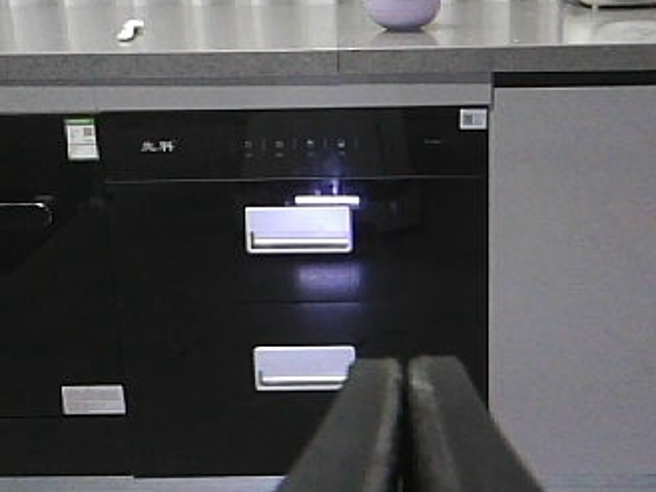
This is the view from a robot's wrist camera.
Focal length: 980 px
How far is it from the lavender bowl at 403,8 over to the point at 615,305 (centimetres)? No need to be exact. Write numbers in words.
Fifty-six centimetres.
Would you say the lavender bowl at 403,8 sits under 120 centimetres away from the camera? Return a boolean.
False
how far away is the point at 649,124 from the camera in this shot
In centimetres, please. No need to be exact. Write numbers in words.
One hundred forty centimetres.
what's the real distance the point at 76,367 to the point at 180,224
In centimetres, please. No need to be exact. Write numbers in words.
Thirty centimetres.
Could you estimate how far the point at 76,367 is from the camera (centimetres)? No need to be exact. Write numbers in words.
One hundred sixty-three centimetres.
How far apart, point to point, are the point at 62,265 and the point at 260,421 (centimetres)? No need to be exact. Write numbers in words.
Forty centimetres.
